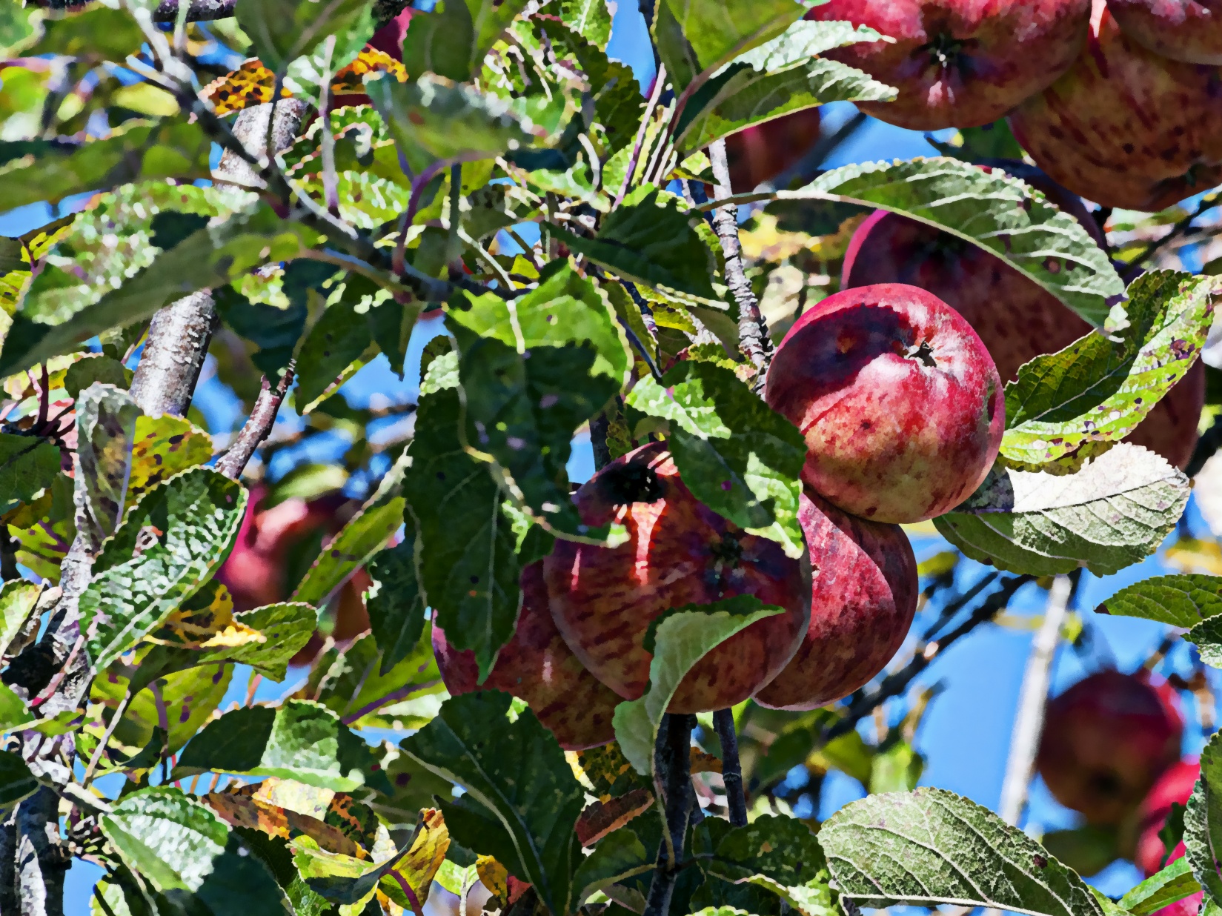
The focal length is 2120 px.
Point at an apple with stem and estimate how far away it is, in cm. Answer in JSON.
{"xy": [672, 579], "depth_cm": 61.0}
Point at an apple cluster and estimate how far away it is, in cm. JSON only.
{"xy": [853, 507], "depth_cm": 66.2}
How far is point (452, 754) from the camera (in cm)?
59.6
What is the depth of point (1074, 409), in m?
0.720
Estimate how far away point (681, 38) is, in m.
0.600
